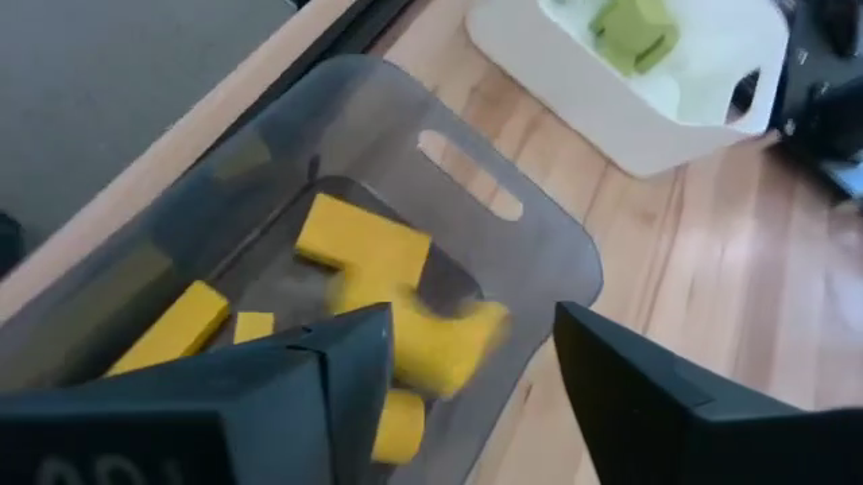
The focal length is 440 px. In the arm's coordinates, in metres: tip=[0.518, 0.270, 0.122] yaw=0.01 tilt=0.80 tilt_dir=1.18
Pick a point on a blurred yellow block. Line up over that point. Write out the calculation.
Blurred yellow block: pixel (452, 341)
Going straight down, the gripper lands at: (370, 368)
Error right in the picture ≈ 0.024 m
Error up in the picture ≈ 0.008 m
Picture right, in the arm's axes = (cos(yaw), sin(yaw)) = (cos(0.01), sin(0.01)) = (1.000, 0.010)
Picture up, in the arm's axes = (-sin(yaw), cos(yaw)) = (-0.010, 1.000)
Move = error right × picture right + error up × picture up = 0.024 × (1.000, 0.010) + 0.008 × (-0.010, 1.000) = (0.024, 0.008) m
Target = tip + move = (0.518, 0.270) + (0.024, 0.008) = (0.542, 0.278) m
Distance to move = √(0.024² + 0.008²) = 0.025 m
Lined up already (within 0.02 m)? 0.025 ≥ 0.02, so no
